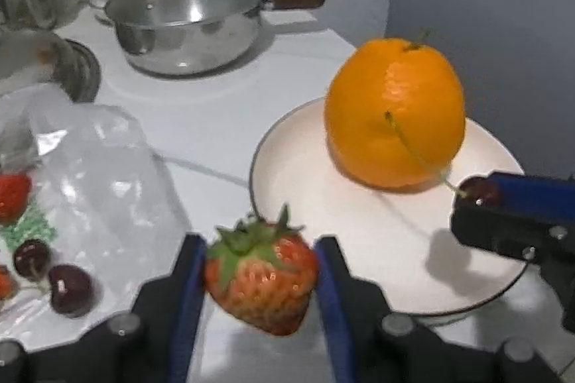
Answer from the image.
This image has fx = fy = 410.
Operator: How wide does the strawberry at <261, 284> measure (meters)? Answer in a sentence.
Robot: The real width of the strawberry at <261, 284> is roughly 0.030 m.
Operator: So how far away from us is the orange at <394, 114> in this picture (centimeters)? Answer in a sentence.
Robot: The range from the camera to the orange at <394, 114> is 21.5 cm.
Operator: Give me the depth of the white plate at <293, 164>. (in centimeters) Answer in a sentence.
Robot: Relative to the camera, the white plate at <293, 164> sits at a depth of 27.3 cm.
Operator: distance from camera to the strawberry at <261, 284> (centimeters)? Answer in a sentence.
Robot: The range from the camera to the strawberry at <261, 284> is 10.0 cm.
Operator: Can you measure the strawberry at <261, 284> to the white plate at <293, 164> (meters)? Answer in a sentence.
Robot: The segment joining the strawberry at <261, 284> and the white plate at <293, 164> has a length of 0.176 m.
